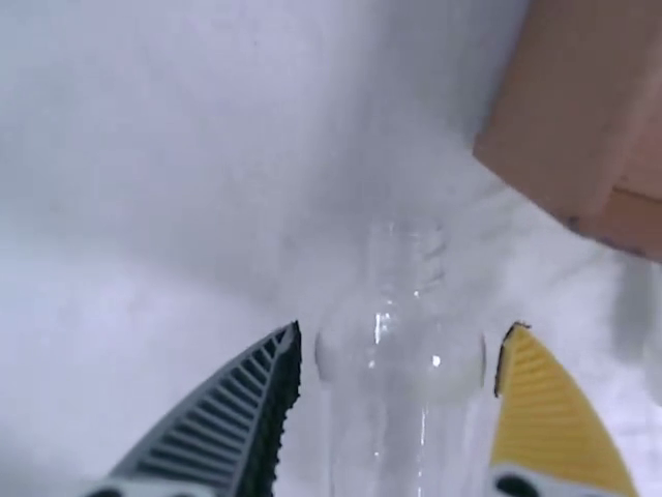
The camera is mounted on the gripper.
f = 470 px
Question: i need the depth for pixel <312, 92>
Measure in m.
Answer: The depth is 0.130 meters.

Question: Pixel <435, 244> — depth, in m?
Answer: Somewhere near 0.140 meters.

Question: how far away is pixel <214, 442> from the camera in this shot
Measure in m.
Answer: Maybe 0.086 meters.

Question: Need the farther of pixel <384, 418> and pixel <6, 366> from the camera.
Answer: The farther one is pixel <6, 366>.

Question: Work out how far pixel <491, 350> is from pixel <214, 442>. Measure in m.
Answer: Somewhere around 0.105 meters.

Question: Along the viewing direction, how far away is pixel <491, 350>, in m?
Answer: The camera is 0.159 meters from pixel <491, 350>.

